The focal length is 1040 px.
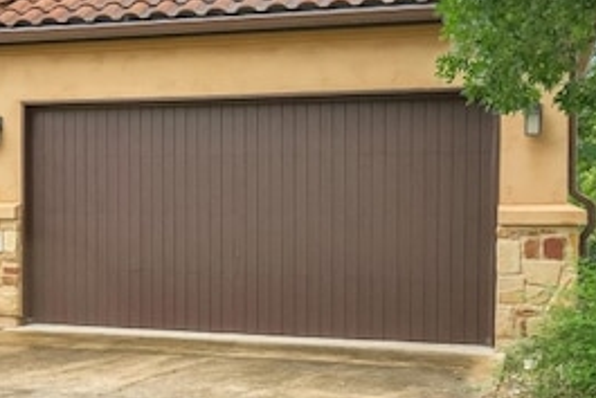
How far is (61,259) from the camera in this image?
10.8 m

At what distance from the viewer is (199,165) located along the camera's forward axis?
10556mm

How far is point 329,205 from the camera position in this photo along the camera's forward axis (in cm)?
1027

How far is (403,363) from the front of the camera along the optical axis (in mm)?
9081

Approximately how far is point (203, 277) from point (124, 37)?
256cm

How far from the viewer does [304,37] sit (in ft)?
33.3

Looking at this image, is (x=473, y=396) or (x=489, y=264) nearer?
(x=473, y=396)

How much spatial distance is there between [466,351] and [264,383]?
8.27ft

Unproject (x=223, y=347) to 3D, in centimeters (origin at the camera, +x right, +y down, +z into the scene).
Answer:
(-70, 140, 980)

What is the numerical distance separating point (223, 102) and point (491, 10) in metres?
6.55

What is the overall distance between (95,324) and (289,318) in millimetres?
2051

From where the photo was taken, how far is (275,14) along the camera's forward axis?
987 centimetres

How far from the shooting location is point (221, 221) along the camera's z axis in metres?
10.5

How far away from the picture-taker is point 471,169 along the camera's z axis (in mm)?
10080

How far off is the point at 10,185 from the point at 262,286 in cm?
290

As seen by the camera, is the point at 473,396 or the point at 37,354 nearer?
the point at 473,396

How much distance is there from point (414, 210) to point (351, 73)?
142 cm

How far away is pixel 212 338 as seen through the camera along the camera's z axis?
10.3m

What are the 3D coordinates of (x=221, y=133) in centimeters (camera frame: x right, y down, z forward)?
(-77, -65, 1051)

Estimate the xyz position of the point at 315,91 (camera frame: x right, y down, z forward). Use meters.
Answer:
(0.16, -1.03, 10.16)

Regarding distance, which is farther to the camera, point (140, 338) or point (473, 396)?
point (140, 338)
